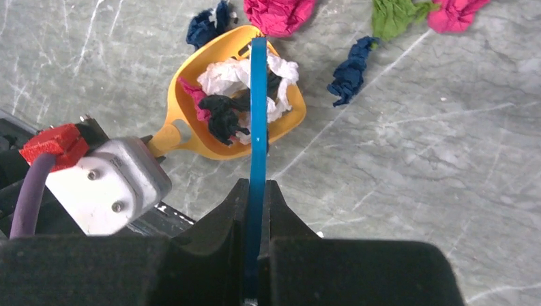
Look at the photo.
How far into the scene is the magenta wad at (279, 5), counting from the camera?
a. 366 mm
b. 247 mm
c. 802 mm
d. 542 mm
b. 247 mm

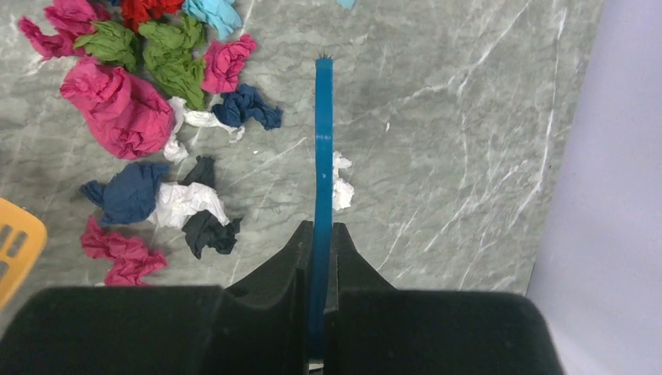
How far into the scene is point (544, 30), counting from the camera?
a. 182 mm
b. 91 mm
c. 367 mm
c. 367 mm

